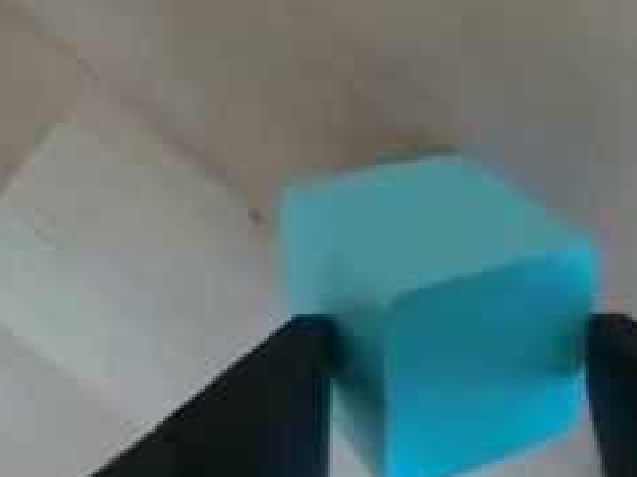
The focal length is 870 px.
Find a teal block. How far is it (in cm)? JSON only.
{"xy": [441, 353], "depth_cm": 10.0}
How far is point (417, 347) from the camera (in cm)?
9.8
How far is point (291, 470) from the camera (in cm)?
8.3
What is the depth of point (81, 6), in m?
0.123
